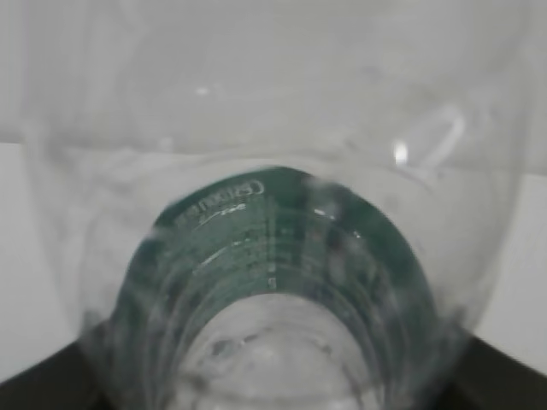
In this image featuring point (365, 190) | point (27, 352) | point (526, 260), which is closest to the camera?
point (27, 352)

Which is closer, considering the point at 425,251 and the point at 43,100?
the point at 425,251

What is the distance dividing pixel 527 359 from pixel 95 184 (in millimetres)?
367

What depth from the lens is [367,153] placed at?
17.68 inches

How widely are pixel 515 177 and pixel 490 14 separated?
17.4 cm

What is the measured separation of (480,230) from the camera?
37.4 centimetres

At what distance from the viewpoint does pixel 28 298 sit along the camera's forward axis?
0.930 ft

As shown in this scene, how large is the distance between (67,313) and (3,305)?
43 millimetres

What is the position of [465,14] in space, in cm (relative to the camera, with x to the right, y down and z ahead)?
(16.8, -15.5, 37.4)

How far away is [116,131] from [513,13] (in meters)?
0.401

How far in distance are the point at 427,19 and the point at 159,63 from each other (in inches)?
9.95

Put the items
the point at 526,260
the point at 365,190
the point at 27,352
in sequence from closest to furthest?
1. the point at 27,352
2. the point at 526,260
3. the point at 365,190

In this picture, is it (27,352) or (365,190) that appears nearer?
(27,352)

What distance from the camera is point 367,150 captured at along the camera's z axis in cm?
45.0

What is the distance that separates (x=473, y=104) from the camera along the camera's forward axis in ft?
1.409

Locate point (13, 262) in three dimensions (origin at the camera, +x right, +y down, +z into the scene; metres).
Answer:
(-0.193, 0.054, 0.311)

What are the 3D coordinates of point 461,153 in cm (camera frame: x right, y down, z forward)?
(20.3, -3.9, 46.1)

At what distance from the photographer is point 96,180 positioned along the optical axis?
39.6 cm

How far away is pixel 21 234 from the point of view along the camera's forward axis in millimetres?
337

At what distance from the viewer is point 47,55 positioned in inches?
16.02

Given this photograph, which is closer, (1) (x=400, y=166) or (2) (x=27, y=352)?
(2) (x=27, y=352)

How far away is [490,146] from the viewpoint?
1.504ft

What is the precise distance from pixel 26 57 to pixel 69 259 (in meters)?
0.218
